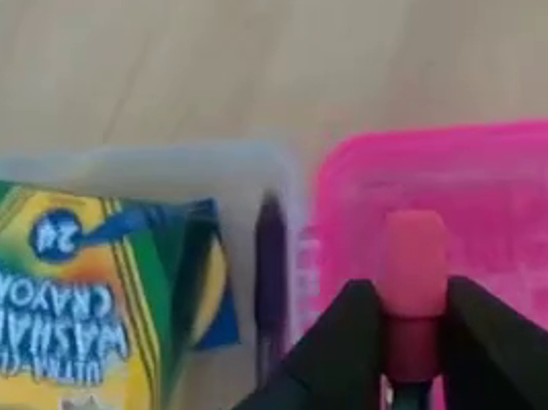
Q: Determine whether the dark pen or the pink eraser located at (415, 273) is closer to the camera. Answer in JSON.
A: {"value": "pink eraser"}
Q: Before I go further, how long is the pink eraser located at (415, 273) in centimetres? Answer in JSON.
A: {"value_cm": 2.5}
